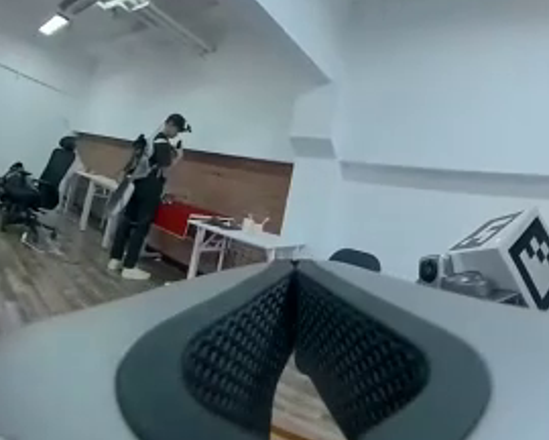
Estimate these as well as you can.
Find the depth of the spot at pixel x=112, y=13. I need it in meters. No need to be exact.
2.90 m.

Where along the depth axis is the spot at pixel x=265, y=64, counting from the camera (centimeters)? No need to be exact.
303 cm.

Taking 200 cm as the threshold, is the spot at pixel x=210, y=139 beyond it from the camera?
Yes.

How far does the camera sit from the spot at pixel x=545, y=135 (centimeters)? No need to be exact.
164 cm.

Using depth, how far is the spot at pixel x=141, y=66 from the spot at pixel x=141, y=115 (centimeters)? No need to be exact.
93 cm.

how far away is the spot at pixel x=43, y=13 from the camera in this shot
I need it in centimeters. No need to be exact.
377 cm.

